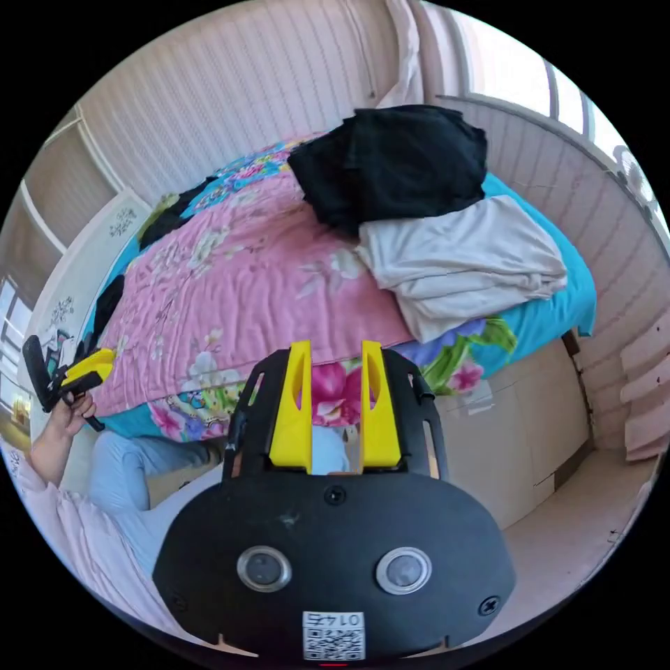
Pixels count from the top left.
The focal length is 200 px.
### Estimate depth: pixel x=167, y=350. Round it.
In camera coordinates, pixel x=167, y=350 has a depth of 42 centimeters.

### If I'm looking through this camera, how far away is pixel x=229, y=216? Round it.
Pixel x=229, y=216 is at a depth of 65 centimeters.

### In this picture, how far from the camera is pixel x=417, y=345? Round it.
Pixel x=417, y=345 is at a depth of 34 centimeters.

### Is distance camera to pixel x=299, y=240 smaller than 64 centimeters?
yes

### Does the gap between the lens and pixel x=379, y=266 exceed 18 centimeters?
yes

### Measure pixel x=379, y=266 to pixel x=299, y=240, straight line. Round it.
Straight-line distance, pixel x=379, y=266 to pixel x=299, y=240: 26 centimeters.

